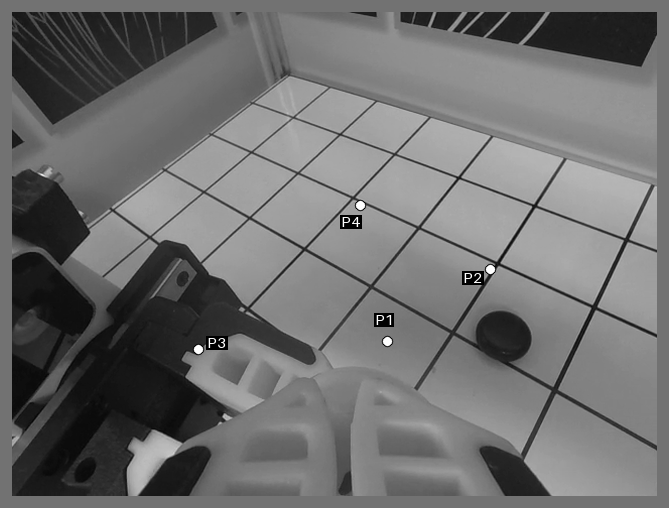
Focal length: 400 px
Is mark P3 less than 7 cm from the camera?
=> no
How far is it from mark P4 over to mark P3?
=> 41.3 cm
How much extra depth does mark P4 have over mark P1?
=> 11.9 cm
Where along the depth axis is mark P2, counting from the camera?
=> 43.4 cm
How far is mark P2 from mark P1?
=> 14.1 cm
